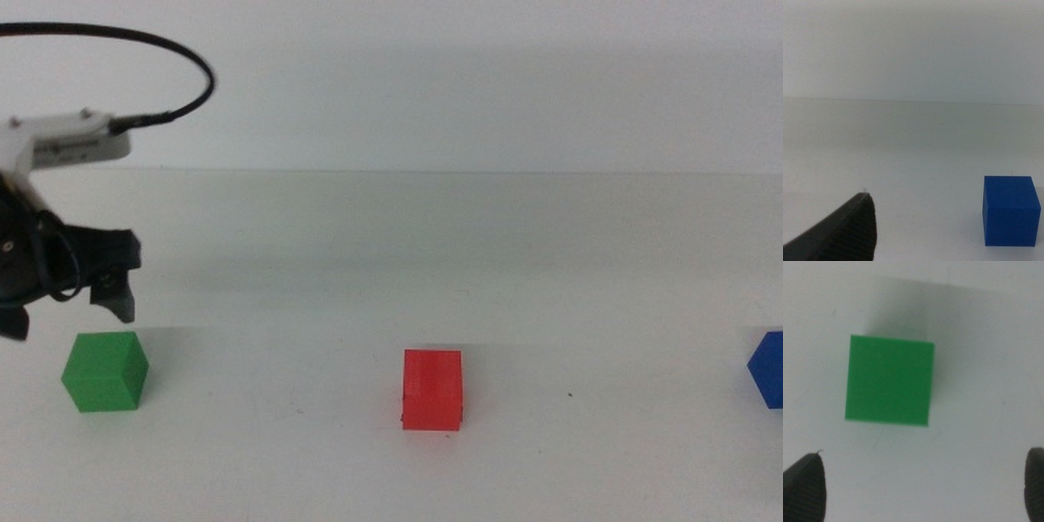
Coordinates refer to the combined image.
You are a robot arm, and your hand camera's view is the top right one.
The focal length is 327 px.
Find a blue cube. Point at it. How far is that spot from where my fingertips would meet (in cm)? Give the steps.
Where the fingertips would meet: at (973, 220), depth ≈ 11.9 cm
Blue cube: at (1010, 210), depth ≈ 30.3 cm
Forward = object depth - fingertip depth = 30.3 - 11.9 = 18.4 cm
Right of the fingertips ≈ 4.6 cm
Down from the fingertips ≈ 4.0 cm
Total distance = √(forward² + right² + down²) = √(18.4² + 4.6² + 4.0²) = 19.4 cm
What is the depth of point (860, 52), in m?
0.607
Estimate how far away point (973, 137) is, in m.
0.527
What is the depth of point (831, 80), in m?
0.636
